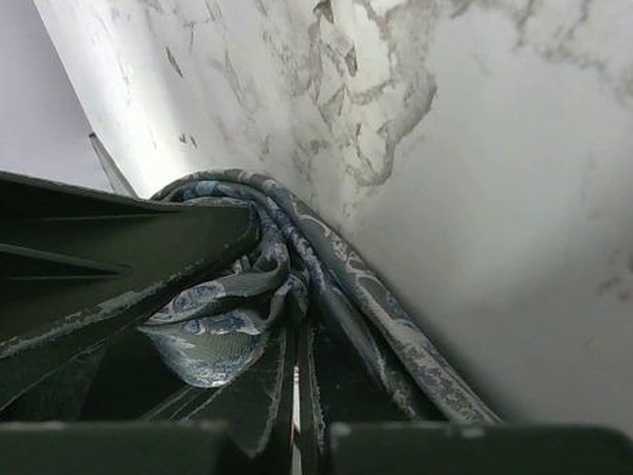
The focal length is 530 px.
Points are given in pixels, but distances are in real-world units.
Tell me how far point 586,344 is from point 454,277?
24 millimetres

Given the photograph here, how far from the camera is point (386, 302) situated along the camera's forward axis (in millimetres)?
107

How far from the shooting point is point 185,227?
0.142 metres

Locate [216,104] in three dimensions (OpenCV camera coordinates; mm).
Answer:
(-29, -38, 152)

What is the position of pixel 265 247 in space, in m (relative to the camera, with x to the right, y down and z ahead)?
(-0.013, 0.003, 0.136)

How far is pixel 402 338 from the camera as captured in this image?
0.334 ft

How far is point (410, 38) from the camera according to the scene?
0.231ft

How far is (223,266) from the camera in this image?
137mm

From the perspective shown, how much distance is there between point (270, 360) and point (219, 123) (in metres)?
0.082

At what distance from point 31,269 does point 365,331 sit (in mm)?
87

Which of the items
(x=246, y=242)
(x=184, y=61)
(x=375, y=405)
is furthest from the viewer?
(x=184, y=61)

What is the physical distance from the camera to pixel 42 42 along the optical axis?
498mm

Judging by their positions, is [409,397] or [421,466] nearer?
[421,466]

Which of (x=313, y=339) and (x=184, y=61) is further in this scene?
(x=184, y=61)

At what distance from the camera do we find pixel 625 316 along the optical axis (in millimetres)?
61

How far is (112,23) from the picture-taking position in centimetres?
21.9

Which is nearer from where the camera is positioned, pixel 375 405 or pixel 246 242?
pixel 375 405

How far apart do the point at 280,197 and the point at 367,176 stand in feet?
0.135

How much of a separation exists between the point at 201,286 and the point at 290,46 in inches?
2.38

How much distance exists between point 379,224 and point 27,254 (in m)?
0.089

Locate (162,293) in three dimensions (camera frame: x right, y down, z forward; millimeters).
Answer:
(-38, 14, 130)

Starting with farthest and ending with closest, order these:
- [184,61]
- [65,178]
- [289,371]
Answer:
[65,178] → [184,61] → [289,371]

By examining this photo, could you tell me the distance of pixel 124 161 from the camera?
411 millimetres
